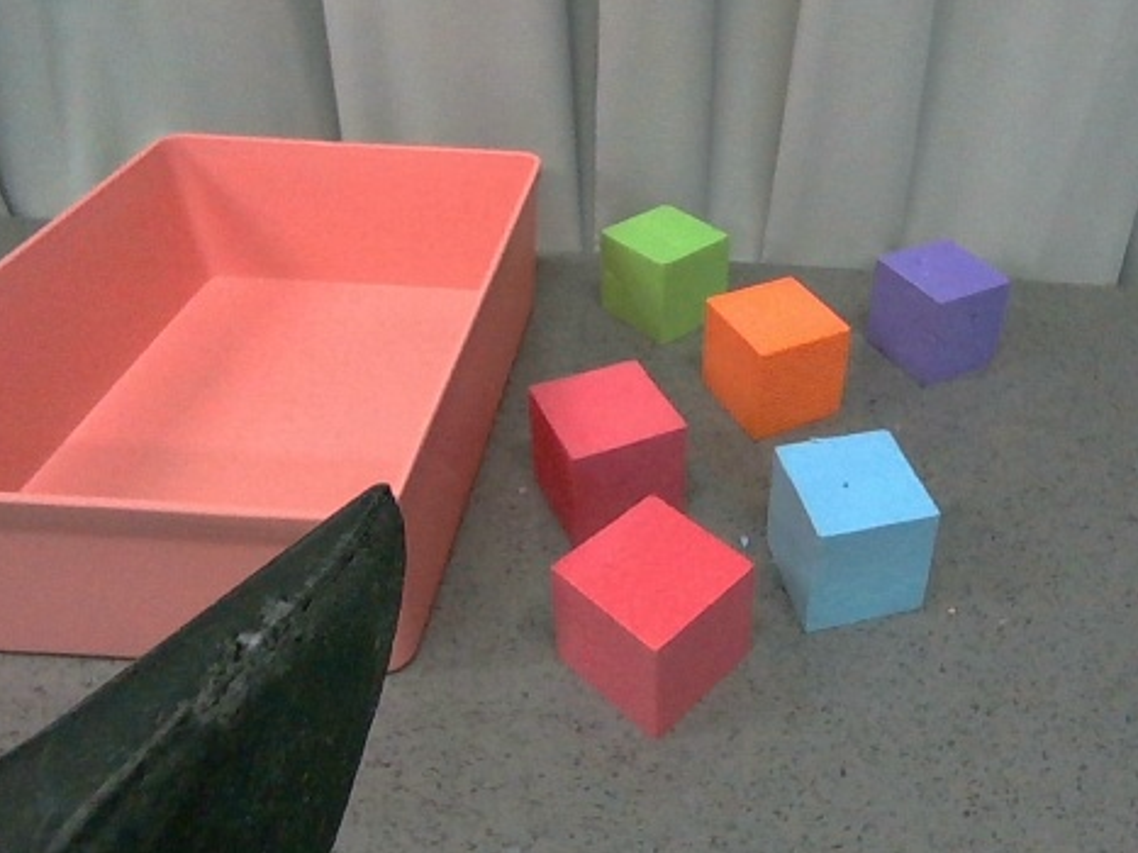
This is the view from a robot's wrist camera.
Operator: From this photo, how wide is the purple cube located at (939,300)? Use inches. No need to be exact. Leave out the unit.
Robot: 3
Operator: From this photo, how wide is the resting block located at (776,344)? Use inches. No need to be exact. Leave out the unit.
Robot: 3
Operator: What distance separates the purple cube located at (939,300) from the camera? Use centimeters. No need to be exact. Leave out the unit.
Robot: 57
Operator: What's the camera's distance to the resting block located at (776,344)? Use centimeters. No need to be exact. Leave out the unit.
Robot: 53
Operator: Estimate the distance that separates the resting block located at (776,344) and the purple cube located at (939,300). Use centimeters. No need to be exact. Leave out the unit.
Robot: 11
